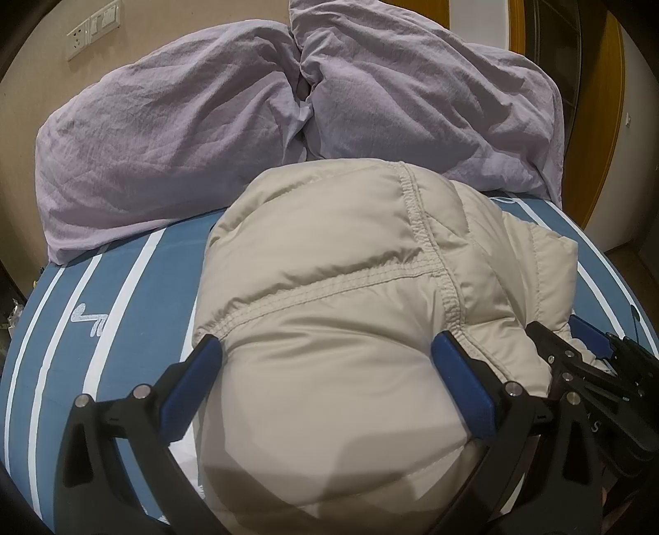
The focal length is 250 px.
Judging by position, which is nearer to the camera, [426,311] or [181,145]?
[426,311]

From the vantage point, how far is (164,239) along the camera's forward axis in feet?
1.047

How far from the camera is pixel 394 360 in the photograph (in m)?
0.102

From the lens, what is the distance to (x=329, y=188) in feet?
0.478

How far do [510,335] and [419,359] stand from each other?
60 millimetres

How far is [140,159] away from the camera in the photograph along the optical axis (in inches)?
10.44

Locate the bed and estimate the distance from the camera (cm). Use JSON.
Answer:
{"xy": [136, 312], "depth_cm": 22.2}

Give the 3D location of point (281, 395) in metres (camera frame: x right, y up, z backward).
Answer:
(-0.019, -0.052, -0.092)

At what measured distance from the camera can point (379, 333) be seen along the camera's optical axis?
0.108 m

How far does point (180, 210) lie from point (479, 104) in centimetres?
51.3

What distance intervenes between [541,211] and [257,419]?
1.831ft

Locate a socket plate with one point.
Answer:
(93, 28)

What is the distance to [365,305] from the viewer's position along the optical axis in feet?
0.369

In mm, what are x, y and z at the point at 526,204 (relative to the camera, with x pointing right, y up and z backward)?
(397, 128, -374)

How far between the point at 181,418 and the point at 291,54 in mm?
452

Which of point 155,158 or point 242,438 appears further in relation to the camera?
point 155,158

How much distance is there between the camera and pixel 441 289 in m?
0.117

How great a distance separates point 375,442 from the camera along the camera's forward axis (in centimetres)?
7.8

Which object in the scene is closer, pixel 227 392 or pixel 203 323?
pixel 227 392
